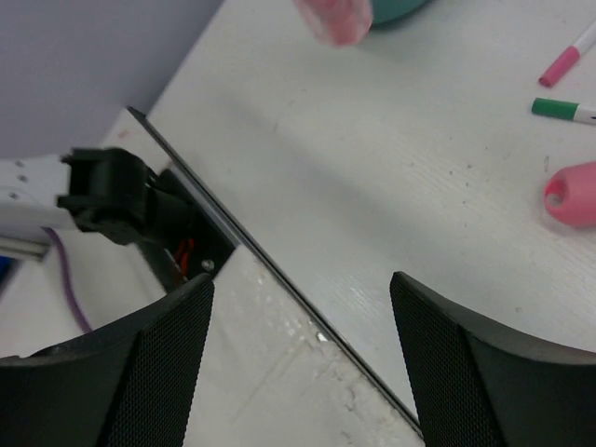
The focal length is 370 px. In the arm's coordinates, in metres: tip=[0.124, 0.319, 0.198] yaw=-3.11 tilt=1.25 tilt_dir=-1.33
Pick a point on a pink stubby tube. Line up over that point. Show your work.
Pink stubby tube: at (571, 195)
Spot straight below the gripper: (426, 310)
Offset right in the picture ≈ 0.110 m
Offset up in the picture ≈ 0.065 m
Picture right, in the arm's axes = (cos(yaw), sin(yaw)) = (cos(-3.11), sin(-3.11)) = (-1.000, -0.032)
Picture up, in the arm's axes = (-sin(yaw), cos(yaw)) = (0.032, -1.000)
Move = offset right · picture right + offset up · picture up = 0.110 · (-1.000, -0.032) + 0.065 · (0.032, -1.000) = (-0.108, -0.069) m
New position = tip + move = (0.124, 0.319) + (-0.108, -0.069) = (0.016, 0.250) m
Length of the move = √((-0.108)² + (-0.069)²) = 0.128 m
Lined up already (within 0.02 m)? 0.128 ≥ 0.02, so no
